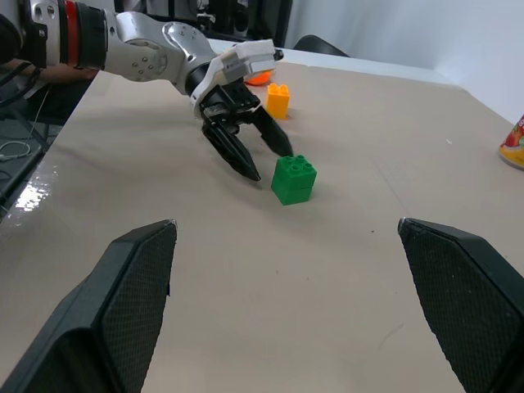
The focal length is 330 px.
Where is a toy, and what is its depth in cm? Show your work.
Position in the image: (295, 175)
Opposite edges: (287, 204), (300, 155)
Size in pixels = √((300 − 287)² + (204 − 155)²) = 51 px
Actual size ≈ 5.2 cm
Depth = focal length × actual size ÷ size in pixels = 330 × 5.2 ÷ 51 = 33.6 cm
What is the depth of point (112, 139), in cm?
36.6
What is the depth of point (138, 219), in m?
0.28
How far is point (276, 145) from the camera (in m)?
0.38
